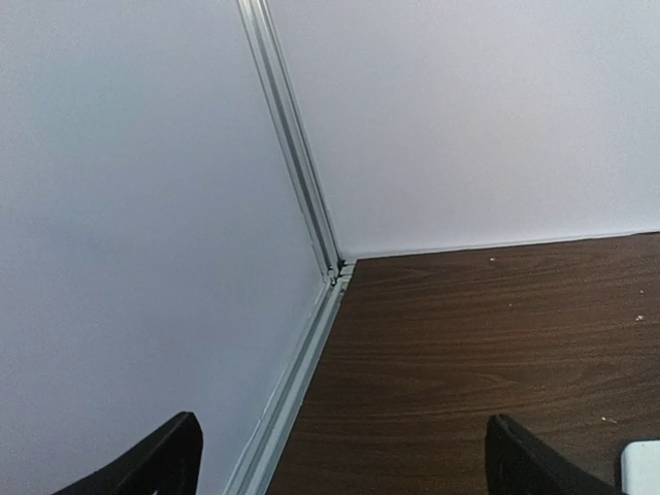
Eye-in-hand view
**Question:** The point at (568, 315) is how far from the camera in centimetres? A rough figure will do. Answer in JSON.
**Answer:** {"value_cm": 31}

**Question:** What depth would a depth sensor at the camera report for the point at (62, 404) in centimetres? A rough figure will do. Answer in JSON.
**Answer:** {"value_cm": 15}

**Question:** Depth reading at the point at (585, 157) in centimetres? A rough figure will do. Answer in JSON.
**Answer:** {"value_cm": 38}

**Question:** Between the point at (106, 331) and the point at (55, 367), which is at greater depth? Answer in JSON.
**Answer:** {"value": "point at (106, 331)"}

**Question:** Is it the point at (52, 234) or the point at (299, 276) that's closer to the camera? Answer in JSON.
**Answer:** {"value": "point at (52, 234)"}

**Question:** How far does the point at (55, 367) sit from the point at (299, 276) in centimetres? A rough figure will do. Answer in JSON.
**Answer:** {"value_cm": 35}

**Question:** Tell me the distance between the point at (62, 404) and the point at (568, 315). Answer in centimetres. A rough figure will do. Answer in JSON.
**Answer:** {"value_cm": 44}

**Question:** How distant is the point at (585, 157) from the point at (52, 234) in centimetres? A rough figure will do. Answer in JSON.
**Answer:** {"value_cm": 57}

